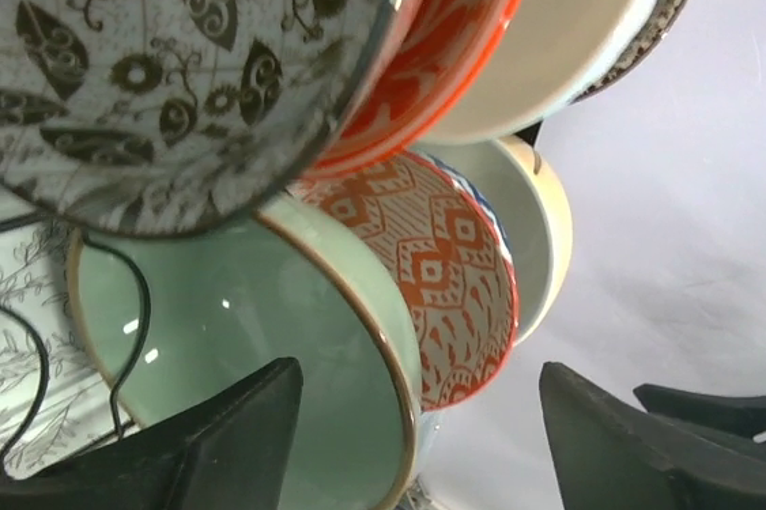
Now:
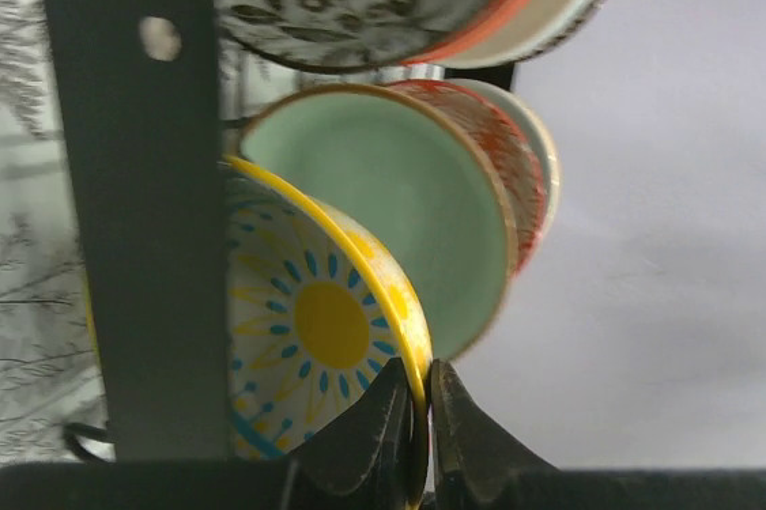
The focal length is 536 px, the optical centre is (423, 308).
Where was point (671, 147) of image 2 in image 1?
[760, 188]
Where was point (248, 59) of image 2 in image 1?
hidden
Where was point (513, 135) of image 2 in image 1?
[486, 235]
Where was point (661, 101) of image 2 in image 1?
[760, 130]
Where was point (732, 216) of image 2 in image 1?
out of view
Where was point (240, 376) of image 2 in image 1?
out of view
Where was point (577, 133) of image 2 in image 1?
[648, 153]
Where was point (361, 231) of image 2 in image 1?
hidden
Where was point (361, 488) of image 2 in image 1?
on the gripper
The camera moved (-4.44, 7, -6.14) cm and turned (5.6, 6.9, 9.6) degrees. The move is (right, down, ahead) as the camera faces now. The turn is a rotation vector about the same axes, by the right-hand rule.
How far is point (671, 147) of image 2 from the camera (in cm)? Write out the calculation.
Same point in image 1: (760, 188)
Lens distortion: small
Corrected for the turn = (760, 188) rotated by (-5.6, -6.9, -9.6) degrees = (652, 203)
Parallax in y = 203 - 147 = 56 px
Pixels from centre = 203 - 308 = -105 px
Depth = (focal length × move down - pixels from centre × move ahead) / parallax = (536 × 7 - (-105) × (-6.14)) / 56 = (3752 - 644.7) / 56 = 3107.3 / 56 = 55.5 cm
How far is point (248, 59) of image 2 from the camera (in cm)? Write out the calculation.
Same point in image 1: hidden, so can't triangulate
Depth by eye ≈ 21.5 cm
